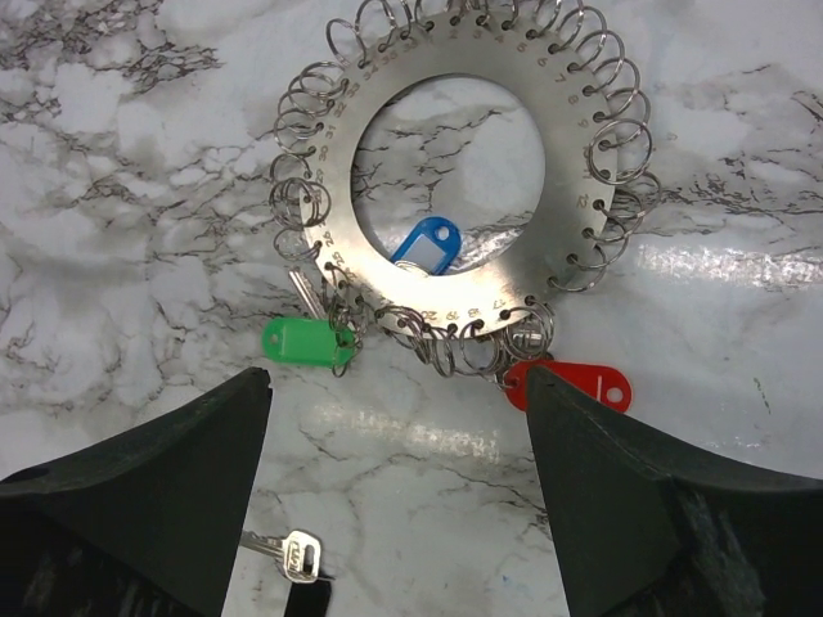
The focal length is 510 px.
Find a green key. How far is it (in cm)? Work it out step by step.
Pixel: (292, 339)
Opposite edges: (306, 363), (310, 319)
Span in pixels = sqrt((310 - 306)^2 + (363 - 319)^2) = 44 px
True span ≈ 2.1 cm
Depth = focal length * true span / span in pixels = 510 * 2.1 / 44 = 24.3 cm
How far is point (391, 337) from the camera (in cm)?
23.2
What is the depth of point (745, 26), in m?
0.180
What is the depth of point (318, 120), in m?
0.237
